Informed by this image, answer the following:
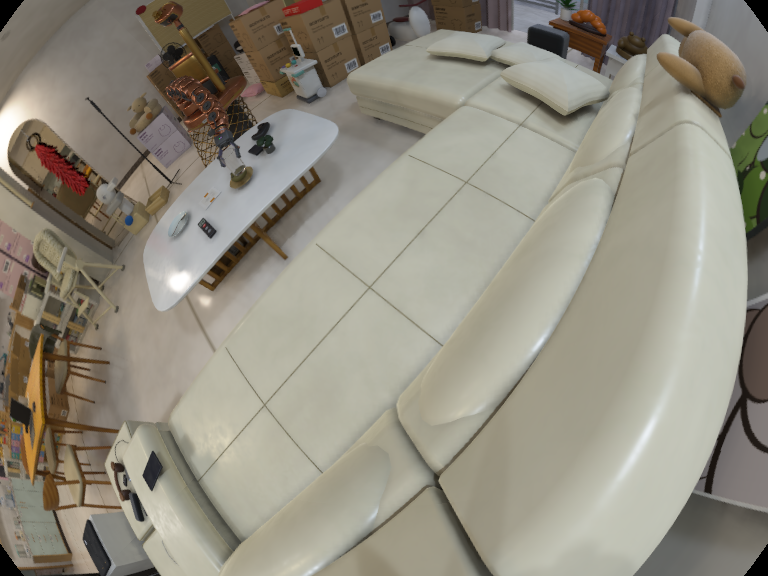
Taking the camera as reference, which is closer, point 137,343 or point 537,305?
point 537,305

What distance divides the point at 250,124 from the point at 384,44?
1778 mm

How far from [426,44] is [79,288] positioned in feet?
13.10

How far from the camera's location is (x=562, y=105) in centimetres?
81.5

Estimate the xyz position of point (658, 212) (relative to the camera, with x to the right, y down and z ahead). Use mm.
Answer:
(383, -105, 242)

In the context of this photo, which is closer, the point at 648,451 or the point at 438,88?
the point at 648,451

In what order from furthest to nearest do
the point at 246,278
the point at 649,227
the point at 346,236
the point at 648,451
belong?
the point at 246,278
the point at 346,236
the point at 649,227
the point at 648,451

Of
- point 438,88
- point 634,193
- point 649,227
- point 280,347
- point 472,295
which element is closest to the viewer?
point 649,227

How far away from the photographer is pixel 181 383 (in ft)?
4.28

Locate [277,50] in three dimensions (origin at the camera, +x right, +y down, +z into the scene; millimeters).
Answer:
(-1061, -2366, 1908)

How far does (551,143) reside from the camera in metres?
0.88

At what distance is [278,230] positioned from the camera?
5.069ft

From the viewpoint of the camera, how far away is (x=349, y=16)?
1.69 m

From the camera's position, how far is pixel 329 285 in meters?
0.84

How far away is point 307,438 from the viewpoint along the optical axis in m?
0.67

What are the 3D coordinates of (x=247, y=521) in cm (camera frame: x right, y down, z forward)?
(-43.6, 74.5, 58.8)

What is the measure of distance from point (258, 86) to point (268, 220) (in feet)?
8.01

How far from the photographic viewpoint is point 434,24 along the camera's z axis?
2.64 m

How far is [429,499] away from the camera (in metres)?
0.27

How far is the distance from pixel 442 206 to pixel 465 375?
0.61 metres

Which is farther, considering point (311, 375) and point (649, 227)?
point (311, 375)

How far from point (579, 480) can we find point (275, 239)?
5.405 ft

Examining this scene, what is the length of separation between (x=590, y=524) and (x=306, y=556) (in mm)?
416
